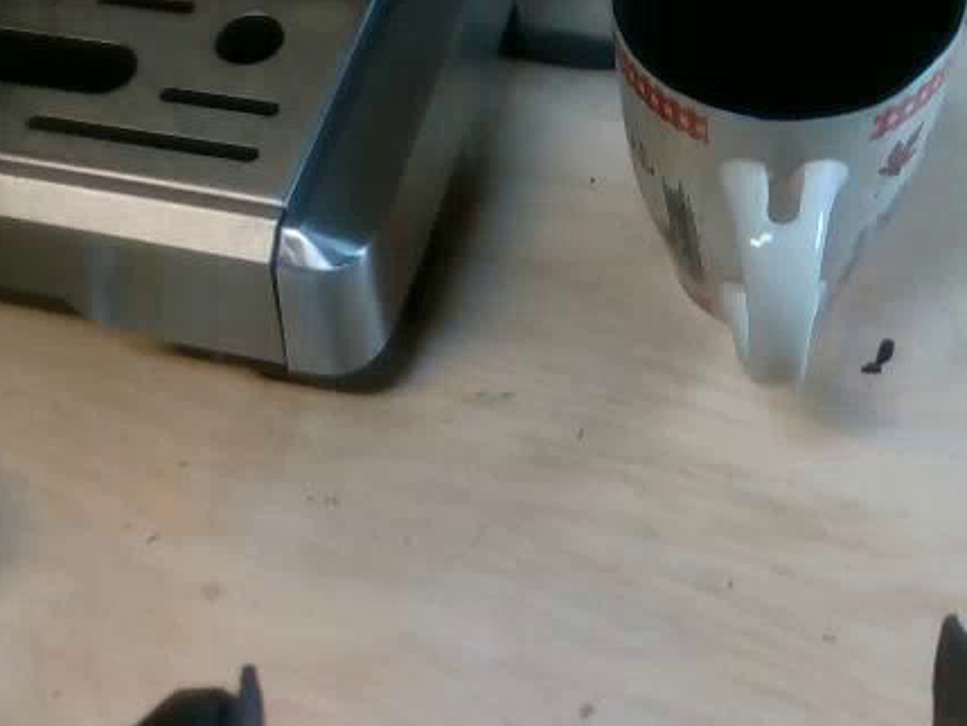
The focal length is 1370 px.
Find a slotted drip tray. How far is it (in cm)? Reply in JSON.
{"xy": [102, 82], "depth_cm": 38.9}
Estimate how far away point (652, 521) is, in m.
0.367
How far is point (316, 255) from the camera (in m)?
0.351
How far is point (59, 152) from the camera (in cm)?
36.6
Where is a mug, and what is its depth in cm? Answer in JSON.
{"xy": [790, 118], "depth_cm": 29.8}
